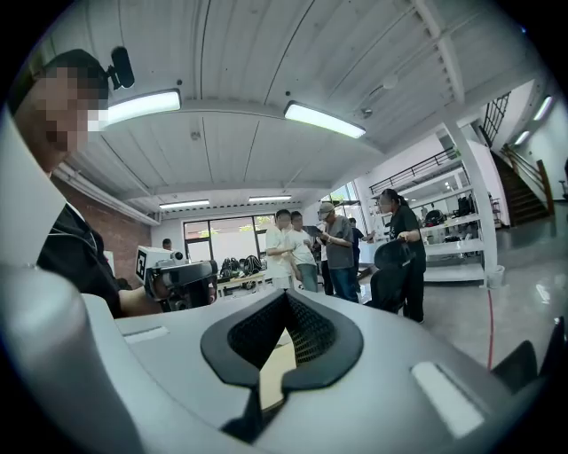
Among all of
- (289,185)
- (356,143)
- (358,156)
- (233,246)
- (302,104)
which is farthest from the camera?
(233,246)

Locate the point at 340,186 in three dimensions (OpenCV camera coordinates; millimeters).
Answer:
(1709, -1129, 3828)

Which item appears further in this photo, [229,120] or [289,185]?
[289,185]

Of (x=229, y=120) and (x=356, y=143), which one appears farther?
(x=356, y=143)

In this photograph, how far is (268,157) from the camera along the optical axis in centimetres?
232.7

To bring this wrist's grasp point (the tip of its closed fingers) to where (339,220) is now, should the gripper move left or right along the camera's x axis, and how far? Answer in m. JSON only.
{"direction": "right", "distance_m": 0.676}

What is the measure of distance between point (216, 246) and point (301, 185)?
11.658ft

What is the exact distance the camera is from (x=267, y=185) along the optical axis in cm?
322.6

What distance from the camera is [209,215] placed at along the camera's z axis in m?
4.405

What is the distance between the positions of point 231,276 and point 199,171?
7.128 ft

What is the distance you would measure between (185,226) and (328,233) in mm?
4783

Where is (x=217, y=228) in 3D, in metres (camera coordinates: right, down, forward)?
(-2.427, 0.173, 4.596)

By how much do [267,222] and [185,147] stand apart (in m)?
4.061

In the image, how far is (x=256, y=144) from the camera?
6.317 feet

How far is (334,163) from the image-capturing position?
2859 millimetres

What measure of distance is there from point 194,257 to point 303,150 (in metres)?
4.688

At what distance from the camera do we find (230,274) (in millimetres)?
2529

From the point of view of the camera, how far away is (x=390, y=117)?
1.464 meters

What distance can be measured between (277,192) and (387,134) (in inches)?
124.26

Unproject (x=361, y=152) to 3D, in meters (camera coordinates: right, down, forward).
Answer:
(1.693, -1.549, 2.492)

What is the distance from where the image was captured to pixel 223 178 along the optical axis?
272.3cm

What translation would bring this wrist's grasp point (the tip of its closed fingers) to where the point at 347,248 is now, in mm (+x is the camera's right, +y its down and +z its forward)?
(764, 249, 1395)

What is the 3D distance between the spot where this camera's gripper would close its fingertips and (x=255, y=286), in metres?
4.566

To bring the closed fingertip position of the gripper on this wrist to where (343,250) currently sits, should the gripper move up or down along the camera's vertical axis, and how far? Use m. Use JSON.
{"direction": "down", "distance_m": 0.268}

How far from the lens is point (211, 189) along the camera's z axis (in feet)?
8.853

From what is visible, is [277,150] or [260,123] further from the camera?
[277,150]

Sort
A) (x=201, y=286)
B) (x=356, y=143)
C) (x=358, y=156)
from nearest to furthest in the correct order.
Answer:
(x=201, y=286) → (x=356, y=143) → (x=358, y=156)
